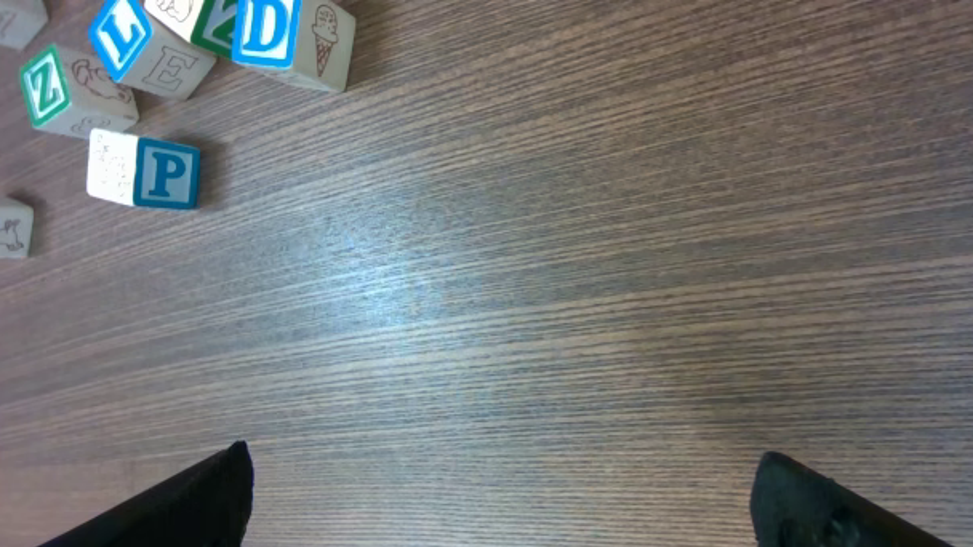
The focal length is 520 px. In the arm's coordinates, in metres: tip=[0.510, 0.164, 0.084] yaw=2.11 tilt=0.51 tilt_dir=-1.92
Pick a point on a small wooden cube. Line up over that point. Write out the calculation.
Small wooden cube: pixel (76, 101)
Spot straight below the gripper: (591, 376)
Error right in the picture ≈ -0.227 m
Error up in the picture ≈ 0.111 m
Picture right, in the arm's axes = (cos(yaw), sin(yaw)) = (cos(2.11), sin(2.11)) = (-0.513, 0.858)
Picture up, in the arm's axes = (-sin(yaw), cos(yaw)) = (-0.858, -0.513)
Move = error right * picture right + error up * picture up = -0.227 * (-0.513, 0.858) + 0.111 * (-0.858, -0.513) = (0.021, -0.252) m
Target = tip + move = (0.510, 0.164) + (0.021, -0.252) = (0.531, -0.088) m
Distance to move = sqrt(0.021^2 + (-0.252)^2) = 0.253 m
Already lined up (within 0.02 m)? 0.253 >= 0.02, so no
